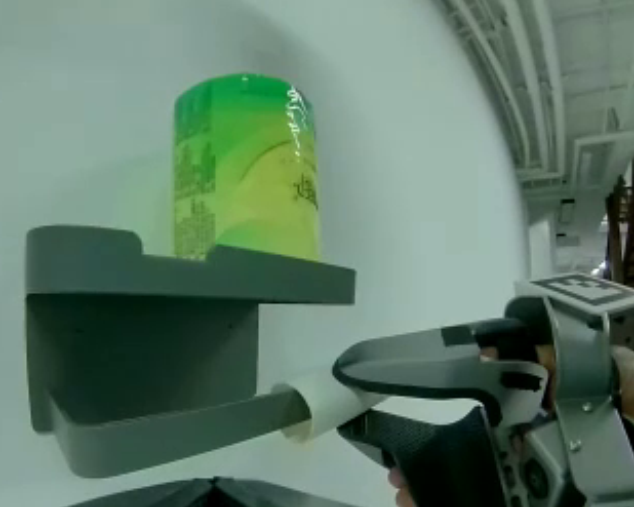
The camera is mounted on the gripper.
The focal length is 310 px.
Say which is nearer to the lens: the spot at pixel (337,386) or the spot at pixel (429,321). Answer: The spot at pixel (337,386).
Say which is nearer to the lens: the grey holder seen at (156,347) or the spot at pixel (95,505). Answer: The spot at pixel (95,505).
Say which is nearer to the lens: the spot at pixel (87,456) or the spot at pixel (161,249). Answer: The spot at pixel (87,456).
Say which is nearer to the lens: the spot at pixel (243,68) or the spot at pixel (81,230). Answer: The spot at pixel (81,230).
